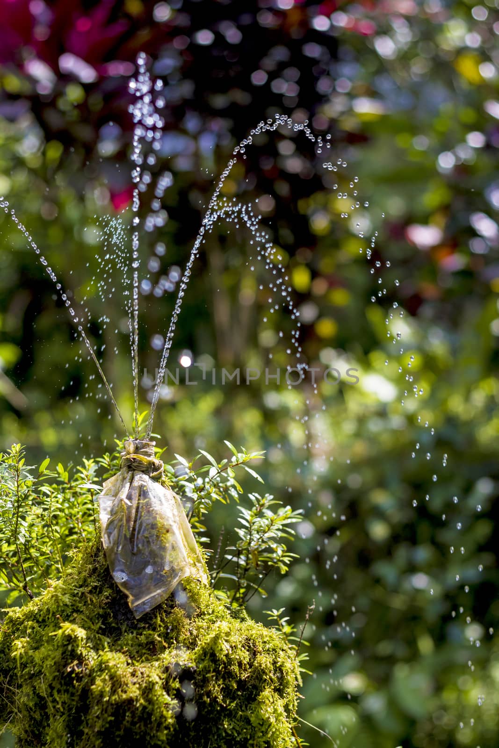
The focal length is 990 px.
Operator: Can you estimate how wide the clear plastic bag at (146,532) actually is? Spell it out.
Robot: Eight centimetres
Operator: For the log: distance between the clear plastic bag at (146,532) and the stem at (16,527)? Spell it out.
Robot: Fourteen centimetres
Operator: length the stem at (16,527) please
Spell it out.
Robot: Fourteen centimetres
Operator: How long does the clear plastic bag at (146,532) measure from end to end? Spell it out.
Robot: Fifteen centimetres
